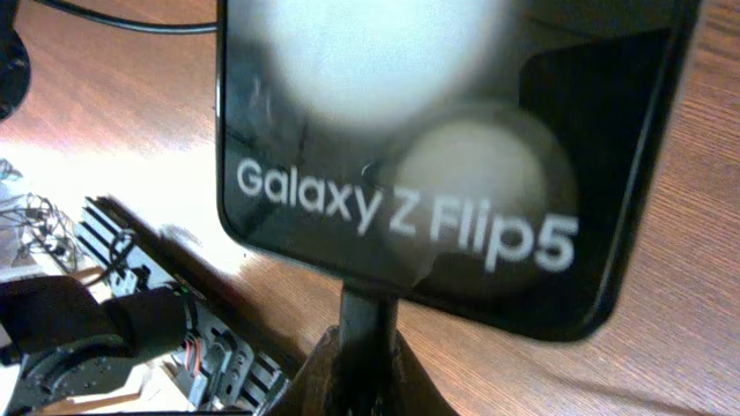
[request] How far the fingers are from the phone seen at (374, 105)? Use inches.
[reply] 2.4 in
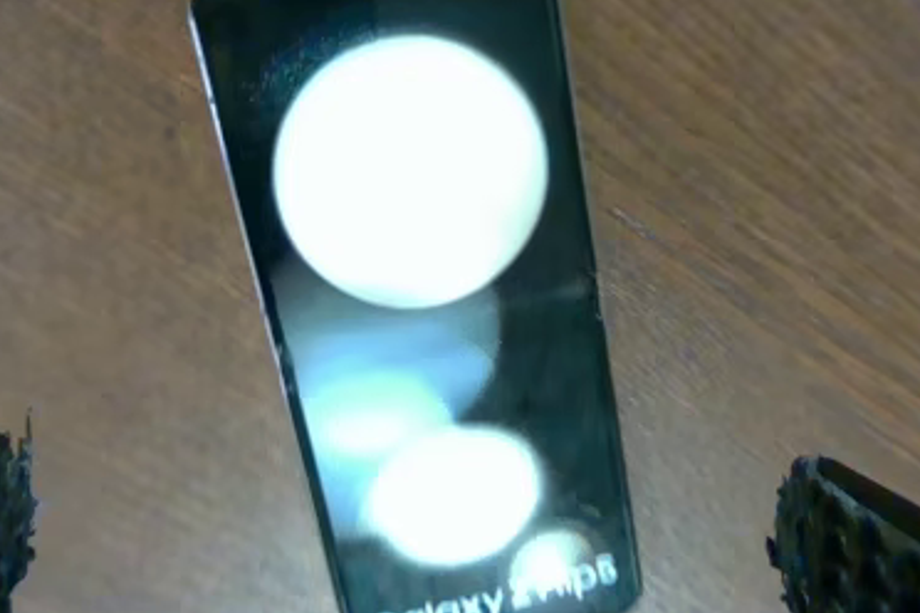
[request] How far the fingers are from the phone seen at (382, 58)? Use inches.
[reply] 4.3 in
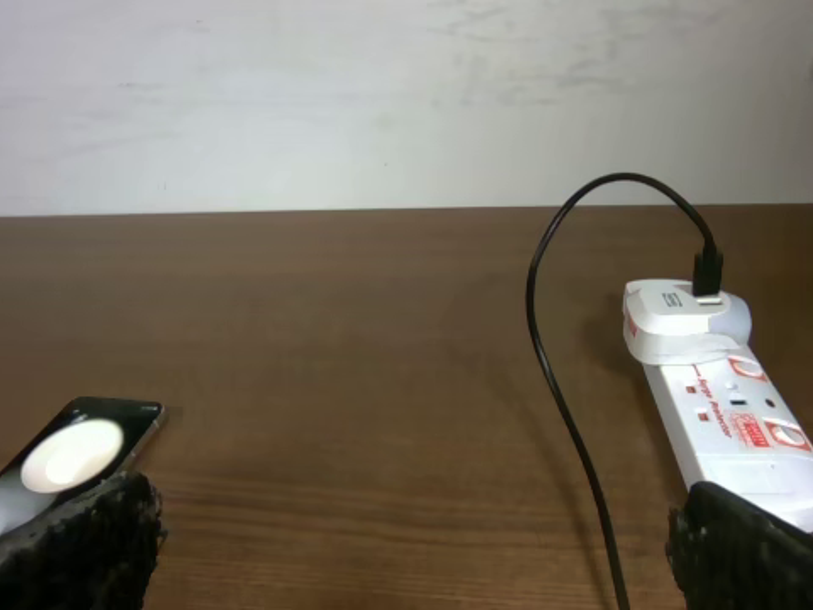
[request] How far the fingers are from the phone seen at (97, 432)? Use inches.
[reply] 13.0 in
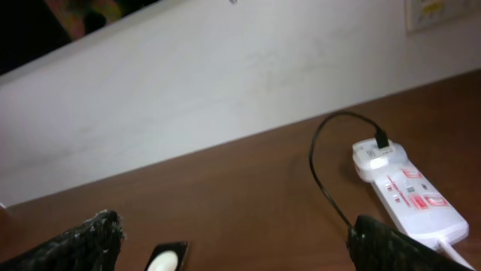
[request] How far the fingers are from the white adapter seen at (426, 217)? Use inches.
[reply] 12.3 in
